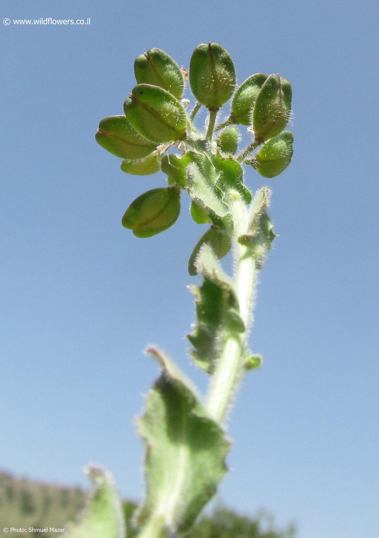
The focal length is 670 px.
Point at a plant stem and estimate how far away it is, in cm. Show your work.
Pixel: (234, 340)
Opposite edges: (221, 421), (244, 203)
Apparent size = sqrt((244 - 221)^2 + (421 - 203)^2) = 219 px
Actual size: about 1.6 cm
Depth = focal length * actual size / apparent size = 670 * 1.6 / 219 = 4.9 cm
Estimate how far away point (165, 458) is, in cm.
4.2
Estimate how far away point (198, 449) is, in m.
0.042
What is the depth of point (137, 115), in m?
0.067
